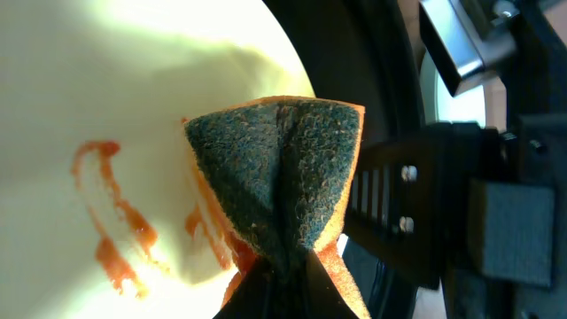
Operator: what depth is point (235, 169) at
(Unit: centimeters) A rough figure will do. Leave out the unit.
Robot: 9
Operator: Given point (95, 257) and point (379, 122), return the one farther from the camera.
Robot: point (379, 122)
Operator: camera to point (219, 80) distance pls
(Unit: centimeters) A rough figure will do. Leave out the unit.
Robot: 13
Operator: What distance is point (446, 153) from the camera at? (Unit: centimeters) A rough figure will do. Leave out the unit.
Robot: 10
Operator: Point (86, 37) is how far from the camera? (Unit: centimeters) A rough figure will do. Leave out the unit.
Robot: 9
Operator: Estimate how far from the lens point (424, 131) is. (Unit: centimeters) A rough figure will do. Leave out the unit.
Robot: 11
